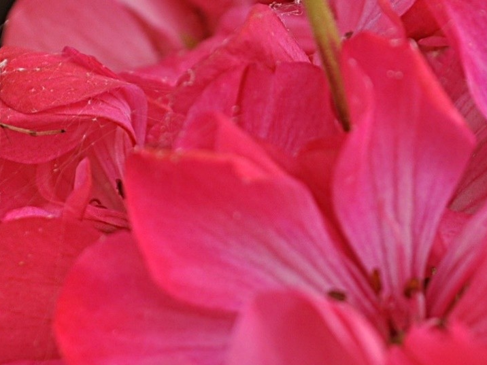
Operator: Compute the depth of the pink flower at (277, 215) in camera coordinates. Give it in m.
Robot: 0.064 m
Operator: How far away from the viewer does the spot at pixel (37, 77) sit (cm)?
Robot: 7.8 cm
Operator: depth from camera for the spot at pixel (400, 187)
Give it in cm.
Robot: 6.8 cm
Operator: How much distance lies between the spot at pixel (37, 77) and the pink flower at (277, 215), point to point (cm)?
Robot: 2.1 cm
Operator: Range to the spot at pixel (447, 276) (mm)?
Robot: 69 mm
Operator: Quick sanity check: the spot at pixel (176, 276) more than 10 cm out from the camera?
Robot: no
